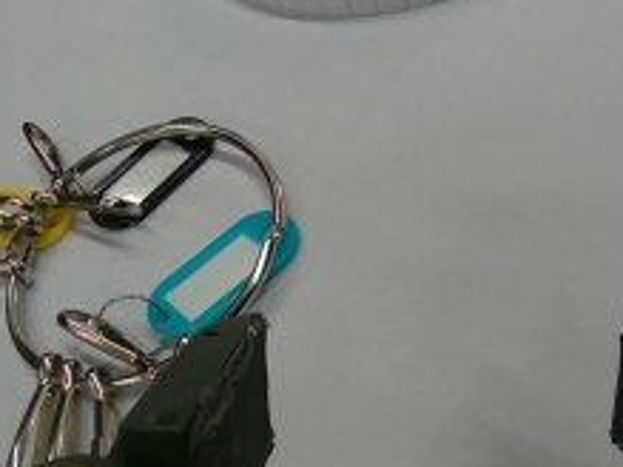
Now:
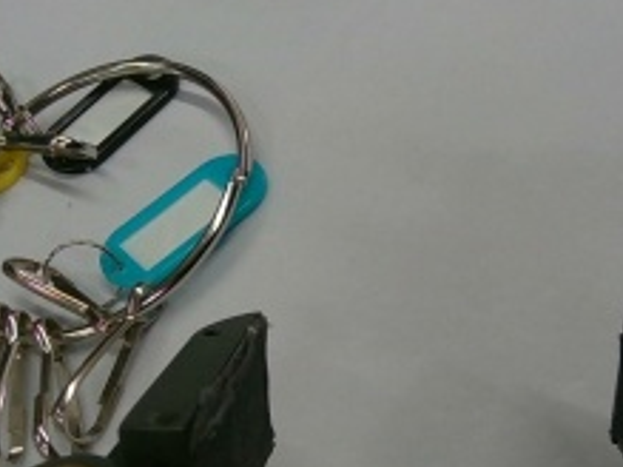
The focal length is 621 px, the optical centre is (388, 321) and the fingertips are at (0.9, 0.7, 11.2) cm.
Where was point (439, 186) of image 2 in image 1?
[462, 235]
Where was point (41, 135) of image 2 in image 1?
[89, 194]
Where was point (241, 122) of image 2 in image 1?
[274, 179]
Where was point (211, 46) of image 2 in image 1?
[245, 109]
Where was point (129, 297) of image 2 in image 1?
[175, 347]
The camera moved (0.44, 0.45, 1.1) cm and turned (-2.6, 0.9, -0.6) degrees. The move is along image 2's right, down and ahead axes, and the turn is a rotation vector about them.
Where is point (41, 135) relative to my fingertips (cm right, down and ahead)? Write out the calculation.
Match in image 1: (89, 194)
Lens distortion: small
Corrected for the turn = (89, 194) rotated by (2.6, -0.9, 0.6) degrees = (75, 160)
Disparity in x = 75 - 41 = 34 px
Pixels from centre = 75 - 388 = -313 px
Depth = (focal length * move right - pixels from centre * move ahead) / disparity = (621 * 0.44 - (-313) * 1.1) / 34 = (273.24 - (-344.3)) / 34 = 617.54 / 34 = 18.2 cm
Right of the camera = (x - centre x) * depth / focal length = (41 - 388) * 18.2 / 621 = -10.2 cm
Down from the camera = (y - centre y) * depth / focal length = (135 - 321) * 18.2 / 621 = -5.5 cm
Offset = (right, down, depth) - fingertips = (-10.2, -5.5, 18.2) - (0.9, 0.7, 11.2) = (-11.1, -6.2, 7.0) cm
Between the fingers? no
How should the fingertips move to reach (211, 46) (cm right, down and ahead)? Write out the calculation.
Match in image 1: (245, 109)
Lens distortion: small
Corrected for the turn = (245, 109) rotated by (2.6, -0.9, 0.6) degrees = (235, 75)
Disparity in y = 75 - 46 = 29 px
Pixels from centre = 75 - 321 = -246 px
Depth = (focal length * move down - pixels from centre * move ahead) / disparity = (621 * 0.45 - (-246) * 1.1) / 29 = (279.45 - (-270.6)) / 29 = 550.05 / 29 = 19.0 cm
Right of the camera = (x - centre x) * depth / focal length = (211 - 388) * 19.0 / 621 = -5.4 cm
Down from the camera = (y - centre y) * depth / focal length = (46 - 321) * 19.0 / 621 = -8.4 cm
Offset = (right, down, depth) - fingertips = (-5.4, -8.4, 19.0) - (0.9, 0.7, 11.2) = (-6.3, -9.1, 7.8) cm
Between the fingers? no
